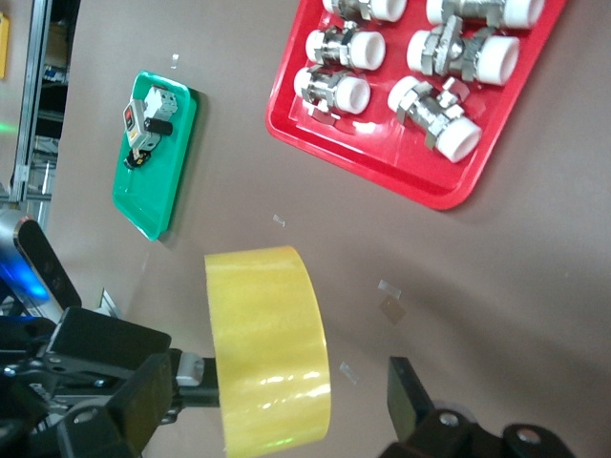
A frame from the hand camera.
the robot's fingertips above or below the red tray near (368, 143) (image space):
below
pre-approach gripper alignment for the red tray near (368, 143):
4 inches right, then 5 inches up
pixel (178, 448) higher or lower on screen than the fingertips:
lower
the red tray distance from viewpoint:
19 inches
